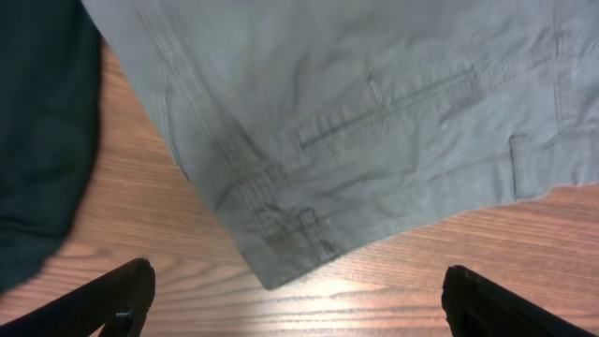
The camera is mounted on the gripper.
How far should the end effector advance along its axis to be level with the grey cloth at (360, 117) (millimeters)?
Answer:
approximately 153 mm
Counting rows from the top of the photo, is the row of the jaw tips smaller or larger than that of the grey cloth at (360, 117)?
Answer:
larger
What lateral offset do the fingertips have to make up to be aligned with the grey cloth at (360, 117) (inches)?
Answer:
1.8 in right
